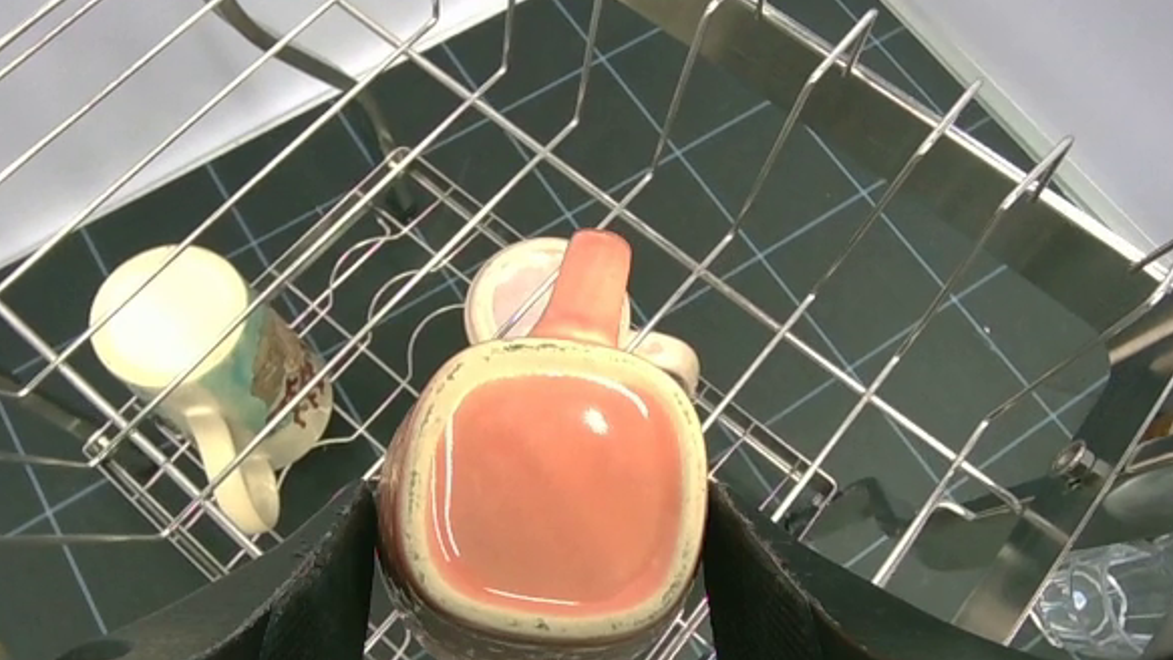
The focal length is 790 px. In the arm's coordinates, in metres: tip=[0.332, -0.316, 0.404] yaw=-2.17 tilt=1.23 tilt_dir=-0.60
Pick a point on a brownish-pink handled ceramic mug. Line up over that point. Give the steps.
Brownish-pink handled ceramic mug: pixel (542, 485)
Where the gripper would land: (541, 505)
Error right in the image ~ 0.000 m
Error up in the image ~ -0.005 m (as if seen from straight overhead; perspective puts the point's pixel above the landing spot)
Image right, in the arm's axes = (cos(yaw), sin(yaw)) = (cos(-2.17), sin(-2.17)) = (-0.564, -0.826)
Image up, in the arm's axes = (-sin(yaw), cos(yaw)) = (0.826, -0.564)
Move = error right * image right + error up * image up = 0.000 * (-0.564, -0.826) + (-0.005) * (0.826, -0.564) = (-0.004, 0.003) m
Goal = tip + move = (0.332, -0.316) + (-0.004, 0.003) = (0.328, -0.313) m
Distance to move = sqrt((-0.004)**2 + 0.003**2) = 0.005 m
Lined up to begin with (within 0.02 m)? 0.005 < 0.02, so yes
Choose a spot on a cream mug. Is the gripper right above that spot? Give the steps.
Cream mug: pixel (161, 333)
Where the gripper would land: (541, 505)
Error right in the image ~ -0.178 m
Error up in the image ~ 0.126 m
Image right, in the arm's axes = (cos(yaw), sin(yaw)) = (cos(-2.17), sin(-2.17)) = (-0.564, -0.826)
Image up, in the arm's axes = (-sin(yaw), cos(yaw)) = (0.826, -0.564)
Move = error right * image right + error up * image up = -0.178 * (-0.564, -0.826) + 0.126 * (0.826, -0.564) = (0.204, 0.076) m
Goal = tip + move = (0.332, -0.316) + (0.204, 0.076) = (0.536, -0.240) m
Distance to move = sqrt(0.204**2 + 0.076**2) = 0.218 m
Lined up (within 0.02 m)? 0.218 >= 0.02, so no
